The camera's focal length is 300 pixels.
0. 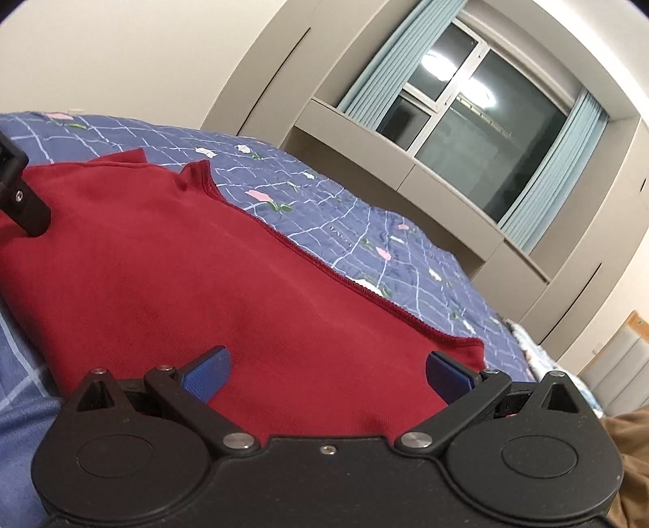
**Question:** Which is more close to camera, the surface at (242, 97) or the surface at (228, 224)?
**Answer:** The surface at (228, 224)

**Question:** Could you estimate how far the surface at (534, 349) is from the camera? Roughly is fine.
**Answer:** 0.9 m

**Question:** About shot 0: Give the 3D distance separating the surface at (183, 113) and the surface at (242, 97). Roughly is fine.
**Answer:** 0.4 m

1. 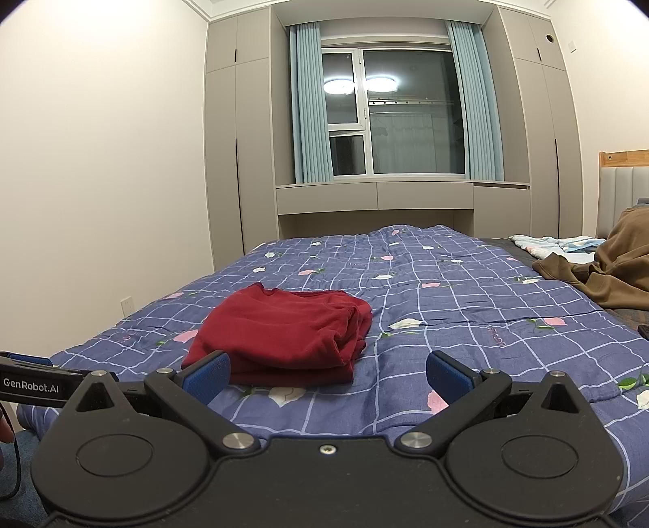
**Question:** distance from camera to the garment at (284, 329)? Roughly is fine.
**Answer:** 0.3 m

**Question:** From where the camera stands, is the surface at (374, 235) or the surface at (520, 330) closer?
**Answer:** The surface at (520, 330)

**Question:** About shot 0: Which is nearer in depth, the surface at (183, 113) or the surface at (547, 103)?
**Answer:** The surface at (183, 113)

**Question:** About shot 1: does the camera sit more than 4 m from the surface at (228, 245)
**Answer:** No

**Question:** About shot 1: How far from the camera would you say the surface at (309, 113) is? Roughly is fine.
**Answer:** 2.2 m

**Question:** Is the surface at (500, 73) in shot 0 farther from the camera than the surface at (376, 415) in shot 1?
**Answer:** Yes

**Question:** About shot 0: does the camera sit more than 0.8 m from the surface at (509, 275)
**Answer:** Yes

